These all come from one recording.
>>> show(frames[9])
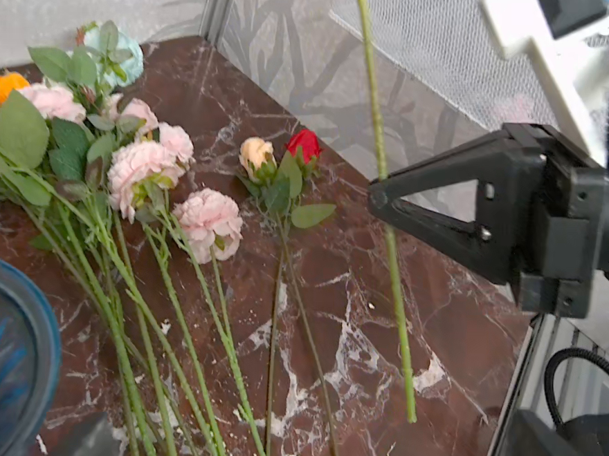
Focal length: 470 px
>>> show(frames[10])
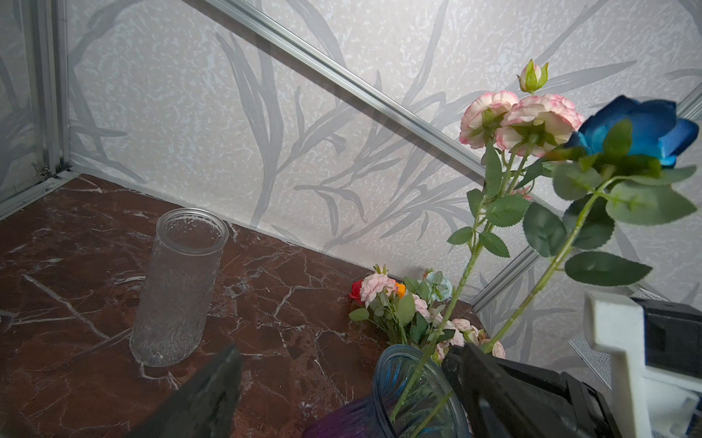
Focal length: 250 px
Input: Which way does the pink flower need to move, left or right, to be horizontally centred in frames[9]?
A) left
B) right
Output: B) right
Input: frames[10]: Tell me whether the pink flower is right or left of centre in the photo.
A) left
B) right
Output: B) right
